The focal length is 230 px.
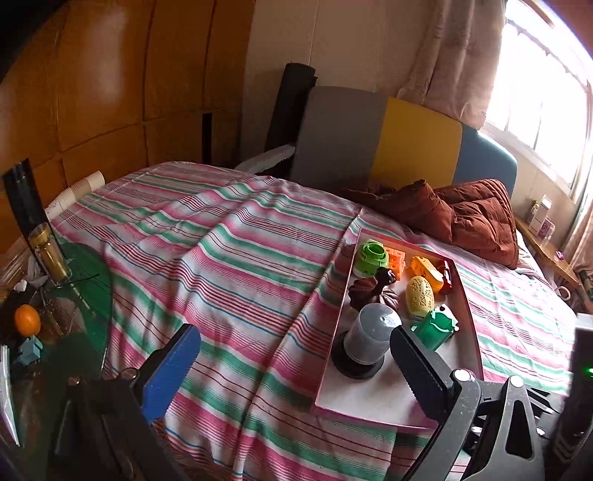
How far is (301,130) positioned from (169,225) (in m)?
0.856

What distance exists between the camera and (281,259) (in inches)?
13.28

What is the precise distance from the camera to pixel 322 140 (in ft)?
3.133

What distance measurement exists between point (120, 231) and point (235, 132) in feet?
3.950

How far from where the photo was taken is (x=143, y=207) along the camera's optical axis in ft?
1.369

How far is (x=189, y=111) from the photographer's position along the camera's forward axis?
84.6 centimetres

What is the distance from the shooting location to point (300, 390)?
18.6 cm

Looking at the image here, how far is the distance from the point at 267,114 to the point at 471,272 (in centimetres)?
137.4

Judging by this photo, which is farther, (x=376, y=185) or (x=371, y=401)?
(x=376, y=185)

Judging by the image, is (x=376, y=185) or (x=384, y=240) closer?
(x=384, y=240)

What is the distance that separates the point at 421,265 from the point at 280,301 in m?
0.228

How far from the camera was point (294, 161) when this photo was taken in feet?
3.422

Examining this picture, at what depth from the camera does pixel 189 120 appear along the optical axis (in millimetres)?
878

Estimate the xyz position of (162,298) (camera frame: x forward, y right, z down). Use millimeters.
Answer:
(247, -164, 50)

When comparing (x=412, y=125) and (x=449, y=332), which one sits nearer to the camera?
(x=449, y=332)

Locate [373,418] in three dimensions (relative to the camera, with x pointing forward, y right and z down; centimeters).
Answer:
(16.6, 7.5, 15.0)

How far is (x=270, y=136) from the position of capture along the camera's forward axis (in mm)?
1098

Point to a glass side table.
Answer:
[55,315]
